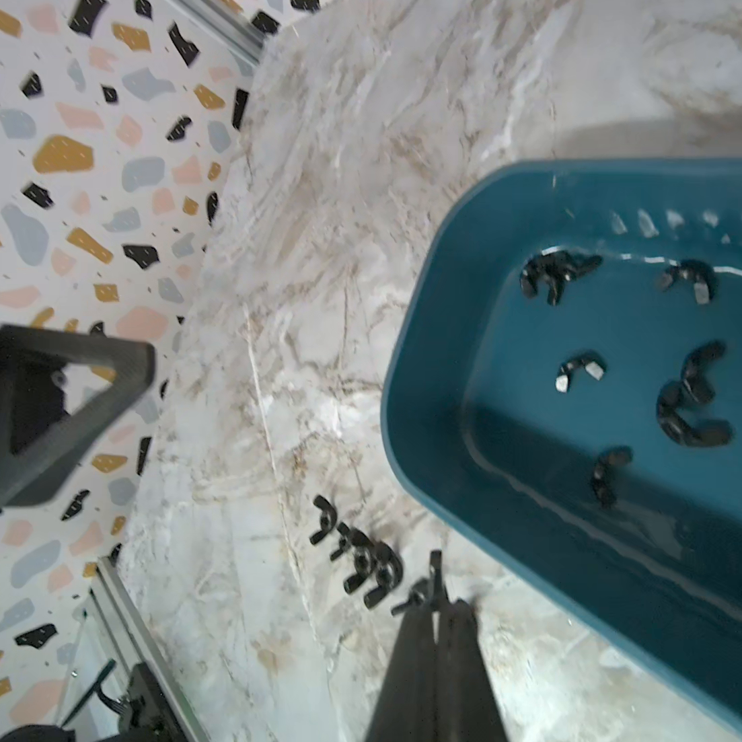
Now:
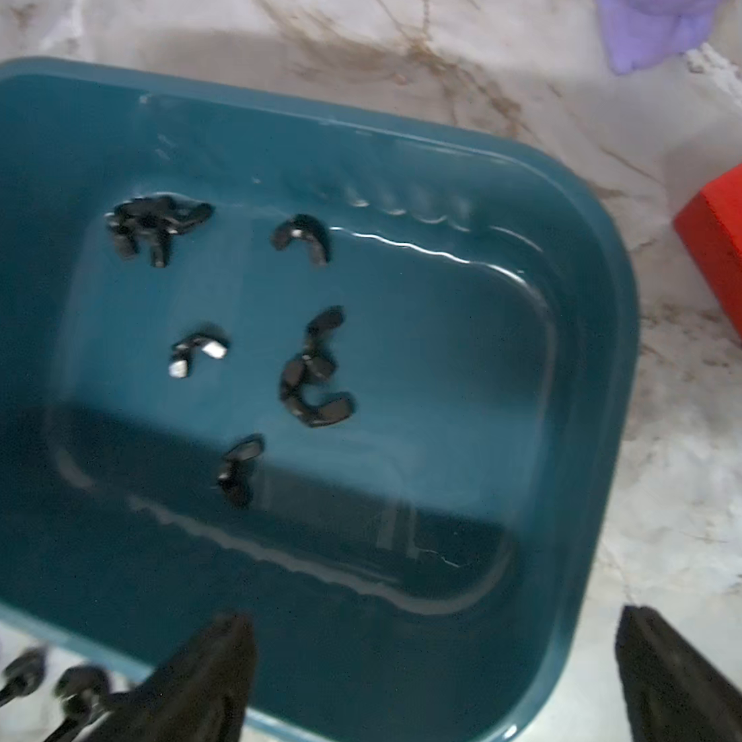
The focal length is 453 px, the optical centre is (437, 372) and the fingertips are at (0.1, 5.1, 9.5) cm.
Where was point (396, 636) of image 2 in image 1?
out of view
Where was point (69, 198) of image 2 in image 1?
[498, 257]
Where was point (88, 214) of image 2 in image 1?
[508, 267]
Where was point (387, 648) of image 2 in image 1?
out of view
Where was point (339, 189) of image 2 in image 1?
[735, 234]
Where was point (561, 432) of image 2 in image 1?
out of view
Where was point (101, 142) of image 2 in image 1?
[533, 214]
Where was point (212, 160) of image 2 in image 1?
[610, 220]
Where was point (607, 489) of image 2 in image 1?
out of view
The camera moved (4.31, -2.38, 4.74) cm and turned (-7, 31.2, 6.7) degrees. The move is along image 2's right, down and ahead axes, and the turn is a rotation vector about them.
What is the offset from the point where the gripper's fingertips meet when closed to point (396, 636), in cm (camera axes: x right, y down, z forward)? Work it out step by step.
Same point in image 1: out of view, so can't triangulate
Depth by eye ≈ 16.8 cm
Right of the camera ≈ -1.5 cm
Down from the camera ≈ 9.1 cm
Offset = (right, down, depth) - fingertips = (-1.5, 9.1, 16.8) - (0.1, 5.1, 9.5) = (-1.6, 4.0, 7.3) cm
Between the fingers? no
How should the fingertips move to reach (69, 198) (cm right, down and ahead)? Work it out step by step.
Same point in image 1: (498, 257)
Lens distortion: small
With the camera's turn undone = (498, 257) rotated by (7, -31.2, -6.7) degrees = (217, 190)
Disparity in x = 217 - 69 = 148 px
Pixels from centre = 217 - 437 = -220 px
Depth = (focal length · move right - pixels from centre · move ahead) / disparity = (453 · 4.31 - (-220) · 4.74) / 148 = (1952.43 - (-1042.8)) / 148 = 2995.23 / 148 = 20.2 cm
Right of the camera ≈ -16.4 cm
Down from the camera ≈ -7.3 cm
Offset = (right, down, depth) - fingertips = (-16.4, -7.3, 20.2) - (0.1, 5.1, 9.5) = (-16.5, -12.4, 10.7) cm
Between the fingers? no
